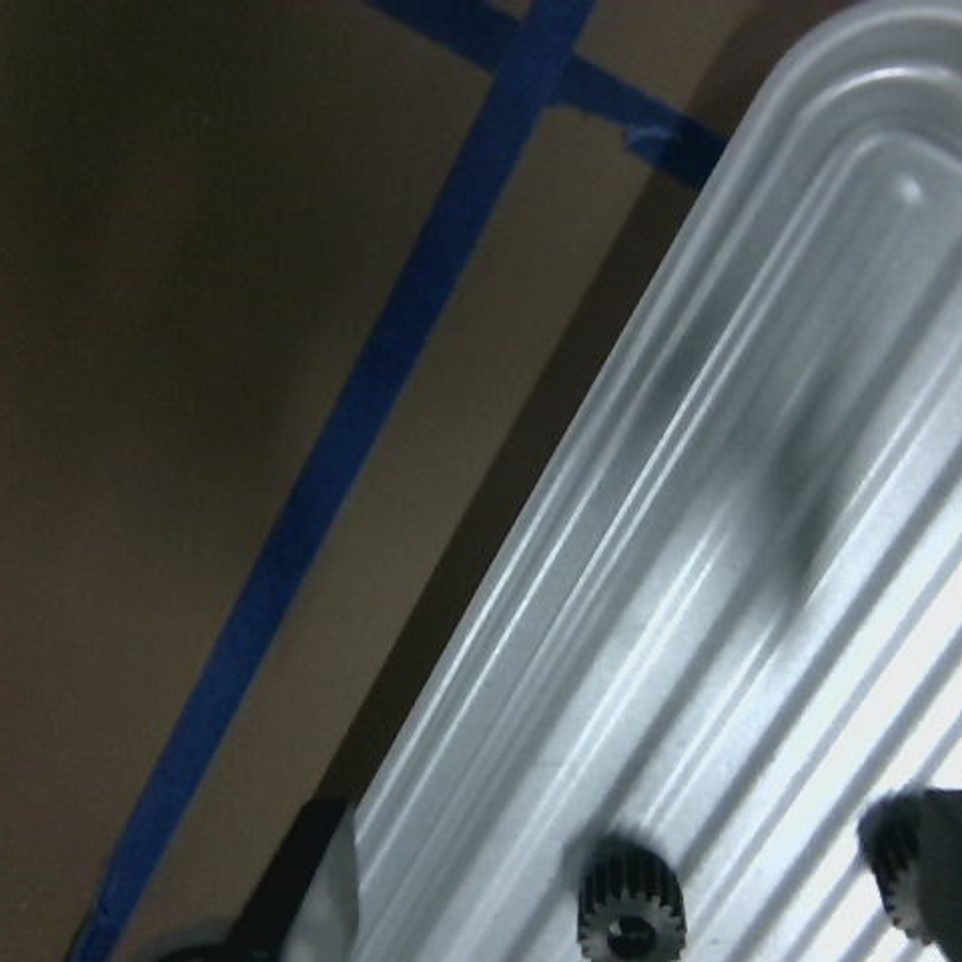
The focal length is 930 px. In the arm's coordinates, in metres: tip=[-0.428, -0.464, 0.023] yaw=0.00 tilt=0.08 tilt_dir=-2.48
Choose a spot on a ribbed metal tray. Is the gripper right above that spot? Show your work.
Ribbed metal tray: at (854, 540)
Going straight down, the gripper lands at: (630, 742)
Error right in the image ≈ 0.043 m
Error up in the image ≈ 0.043 m
Image right, in the arm's axes = (cos(yaw), sin(yaw)) = (cos(0.00), sin(0.00)) = (1.000, 0.000)
Image up, in the arm's axes = (-sin(yaw), cos(yaw)) = (0.000, 1.000)
Move = error right · image right + error up · image up = 0.043 · (1.000, 0.000) + 0.043 · (0.000, 1.000) = (0.043, 0.043) m
Target = tip + move = (-0.428, -0.464) + (0.043, 0.043) = (-0.385, -0.421) m
Length of the move = √(0.043² + 0.043²) = 0.061 m
Lined up (within 0.02 m)? 0.061 ≥ 0.02, so no
